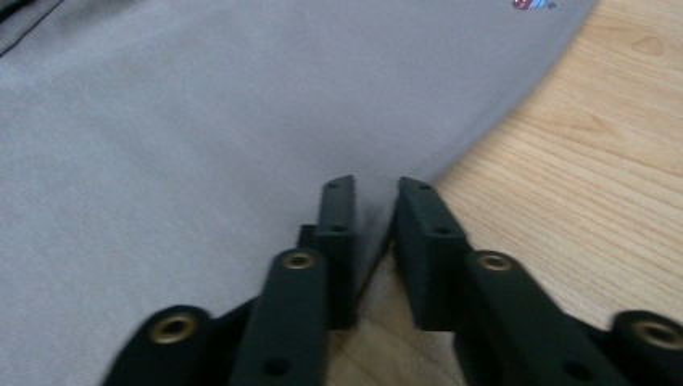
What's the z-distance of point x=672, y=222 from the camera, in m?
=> I'd say 0.115 m.
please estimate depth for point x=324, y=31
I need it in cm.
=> Around 16.1 cm.
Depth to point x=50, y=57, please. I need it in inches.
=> The camera is 6.1 in from point x=50, y=57.
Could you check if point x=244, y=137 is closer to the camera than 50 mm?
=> No
